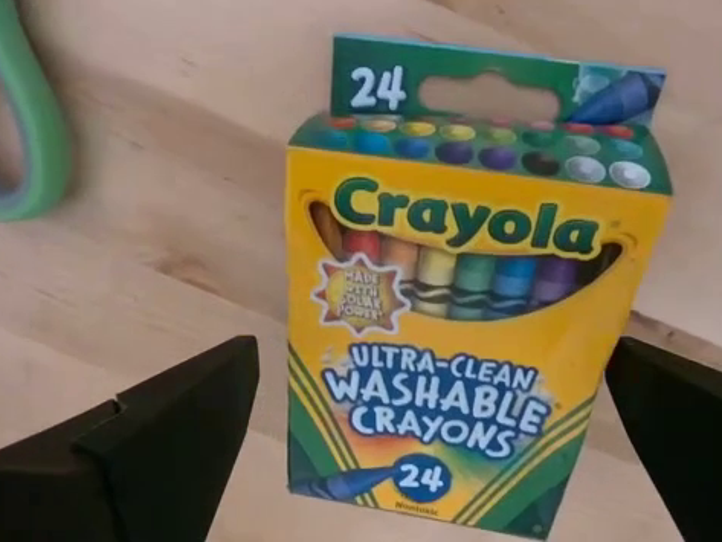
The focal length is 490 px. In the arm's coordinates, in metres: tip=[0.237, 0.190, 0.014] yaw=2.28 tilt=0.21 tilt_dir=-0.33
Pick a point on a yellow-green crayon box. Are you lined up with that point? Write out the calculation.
Yellow-green crayon box: at (472, 298)
Spot straight below the gripper: (449, 351)
Gap right in the image ≈ 0.004 m
Gap up in the image ≈ 0.018 m
Image right, in the arm's axes = (cos(yaw), sin(yaw)) = (cos(2.28), sin(2.28)) = (-0.651, 0.759)
Image up, in the arm's axes = (-sin(yaw), cos(yaw)) = (-0.759, -0.651)
Move = gap right × image right + gap up × image up = 0.004 × (-0.651, 0.759) + 0.018 × (-0.759, -0.651) = (-0.016, -0.009) m
Goal = tip + move = (0.237, 0.190) + (-0.016, -0.009) = (0.221, 0.181) m
Distance to move = √((-0.016)² + (-0.009)²) = 0.018 m
Lined up (within 0.02 m)? 0.018 < 0.02, so yes
